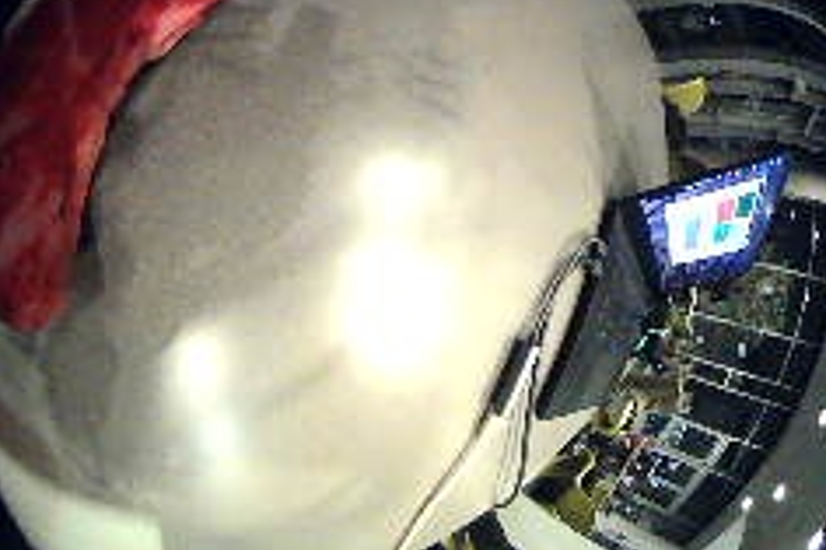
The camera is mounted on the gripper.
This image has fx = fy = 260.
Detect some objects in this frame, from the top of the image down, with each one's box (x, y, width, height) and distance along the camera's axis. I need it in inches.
black cable: [494, 238, 112, 270]; 7.8 in
yellow chair: [592, 389, 52, 49]; 81.2 in
yellow chair: [539, 445, 59, 42]; 71.6 in

